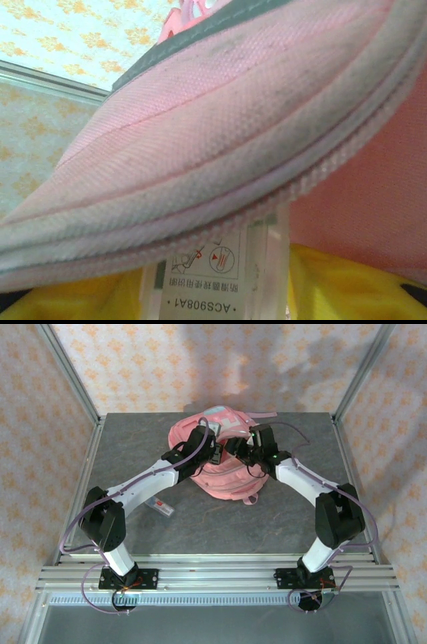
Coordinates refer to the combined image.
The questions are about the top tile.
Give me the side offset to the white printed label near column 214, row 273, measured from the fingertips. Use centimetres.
left: 0.1 centimeters
